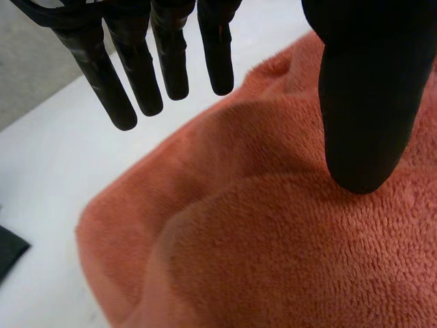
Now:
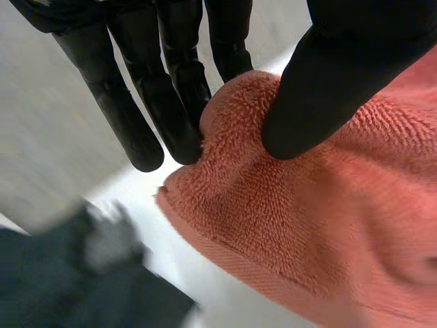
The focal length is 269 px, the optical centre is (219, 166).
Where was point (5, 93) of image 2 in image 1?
out of view
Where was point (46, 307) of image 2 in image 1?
out of view
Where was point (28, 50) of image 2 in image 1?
out of view
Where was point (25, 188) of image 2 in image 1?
out of view
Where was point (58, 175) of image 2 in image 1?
out of view
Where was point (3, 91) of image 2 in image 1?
out of view
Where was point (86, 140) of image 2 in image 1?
out of view
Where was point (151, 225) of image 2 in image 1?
[6, 180]
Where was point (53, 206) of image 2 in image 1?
out of view
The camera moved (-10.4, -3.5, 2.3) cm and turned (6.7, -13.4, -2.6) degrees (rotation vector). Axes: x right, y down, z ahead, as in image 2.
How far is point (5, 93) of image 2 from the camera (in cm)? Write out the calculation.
Same point in image 1: out of view, so can't triangulate
Depth by eye: about 52.1 cm
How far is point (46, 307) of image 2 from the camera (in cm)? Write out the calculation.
Same point in image 1: out of view, so can't triangulate
Depth by eye: about 26.8 cm
